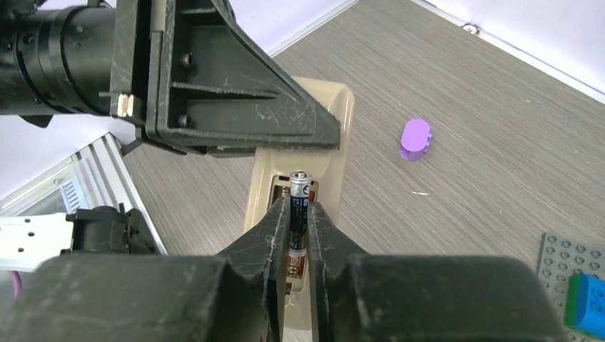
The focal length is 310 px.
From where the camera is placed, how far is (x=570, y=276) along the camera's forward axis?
0.38m

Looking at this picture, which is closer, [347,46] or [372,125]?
[372,125]

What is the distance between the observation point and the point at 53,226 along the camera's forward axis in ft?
1.17

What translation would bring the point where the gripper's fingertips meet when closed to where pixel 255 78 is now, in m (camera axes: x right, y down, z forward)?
(-0.021, -0.062, 0.001)

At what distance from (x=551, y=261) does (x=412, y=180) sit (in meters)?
0.20

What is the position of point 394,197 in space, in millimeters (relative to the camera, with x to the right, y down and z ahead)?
(141, 40, 481)

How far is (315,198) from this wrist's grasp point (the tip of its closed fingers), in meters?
0.01

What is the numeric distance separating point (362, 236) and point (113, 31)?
39.7 centimetres

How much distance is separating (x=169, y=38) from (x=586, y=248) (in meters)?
0.52

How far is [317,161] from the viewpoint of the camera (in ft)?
0.52

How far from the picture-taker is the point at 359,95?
0.59 m

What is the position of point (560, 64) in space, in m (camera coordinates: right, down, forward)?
(0.460, -0.193, 0.548)

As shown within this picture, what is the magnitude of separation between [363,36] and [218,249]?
517 mm

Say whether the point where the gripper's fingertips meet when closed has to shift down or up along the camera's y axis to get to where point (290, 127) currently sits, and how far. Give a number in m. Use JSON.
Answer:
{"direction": "up", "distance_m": 0.038}

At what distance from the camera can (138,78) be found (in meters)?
0.14

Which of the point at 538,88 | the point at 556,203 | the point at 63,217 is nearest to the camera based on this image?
the point at 63,217

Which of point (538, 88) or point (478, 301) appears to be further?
point (538, 88)

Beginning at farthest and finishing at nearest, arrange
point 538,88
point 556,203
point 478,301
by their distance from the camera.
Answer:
point 538,88 → point 556,203 → point 478,301

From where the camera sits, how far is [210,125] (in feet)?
0.49

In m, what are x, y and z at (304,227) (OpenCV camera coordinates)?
(0.000, 0.025, 0.139)

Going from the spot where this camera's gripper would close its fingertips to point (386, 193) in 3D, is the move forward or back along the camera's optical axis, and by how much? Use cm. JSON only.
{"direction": "forward", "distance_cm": 33.7}

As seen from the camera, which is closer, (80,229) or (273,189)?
(273,189)

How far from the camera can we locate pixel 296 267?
0.476 ft

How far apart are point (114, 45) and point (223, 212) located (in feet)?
1.33

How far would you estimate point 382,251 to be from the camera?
17.58 inches

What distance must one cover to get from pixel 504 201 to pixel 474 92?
208 millimetres

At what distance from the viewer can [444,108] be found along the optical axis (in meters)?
0.54
